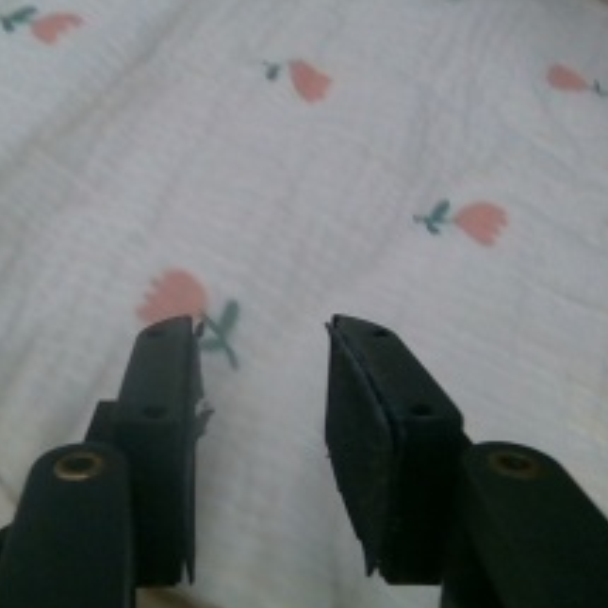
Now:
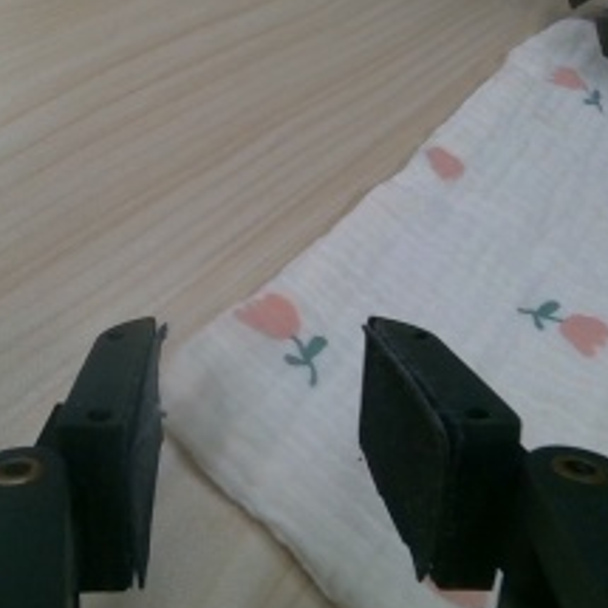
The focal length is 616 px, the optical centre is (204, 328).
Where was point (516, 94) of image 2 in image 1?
out of view
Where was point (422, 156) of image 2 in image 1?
out of view
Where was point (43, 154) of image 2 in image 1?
out of view
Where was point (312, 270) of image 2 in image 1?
out of view
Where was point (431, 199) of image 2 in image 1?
out of view
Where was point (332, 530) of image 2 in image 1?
out of view
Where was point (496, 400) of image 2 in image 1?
on the gripper
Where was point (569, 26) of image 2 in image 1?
out of view
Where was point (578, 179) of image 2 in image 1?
out of view
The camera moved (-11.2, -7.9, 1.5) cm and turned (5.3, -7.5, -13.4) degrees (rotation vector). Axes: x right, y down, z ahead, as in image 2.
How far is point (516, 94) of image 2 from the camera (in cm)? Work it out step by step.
Same point in image 1: out of view, so can't triangulate
Estimated depth ≈ 24.8 cm
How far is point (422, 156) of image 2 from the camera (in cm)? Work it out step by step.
Same point in image 1: out of view, so can't triangulate
Estimated depth ≈ 21.7 cm
